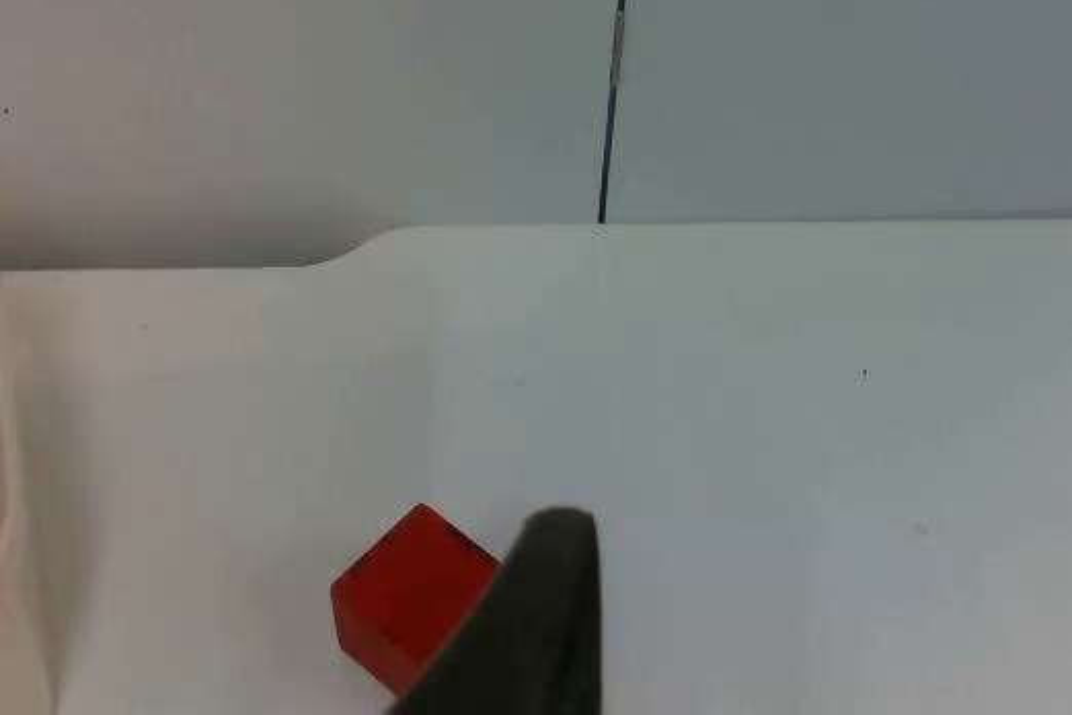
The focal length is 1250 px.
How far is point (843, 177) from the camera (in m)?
0.693
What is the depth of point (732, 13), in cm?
59.9
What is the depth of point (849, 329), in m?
0.668
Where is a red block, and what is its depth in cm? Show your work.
Position in the image: (407, 592)
Endpoints: (354, 657), (456, 529)
Span in pixels = sqrt((456 - 354)^2 + (657 - 529)^2) = 164 px
Physical span: about 6.4 cm
Depth = focal length * physical span / span in pixels = 1250 * 6.4 / 164 = 48.8 cm
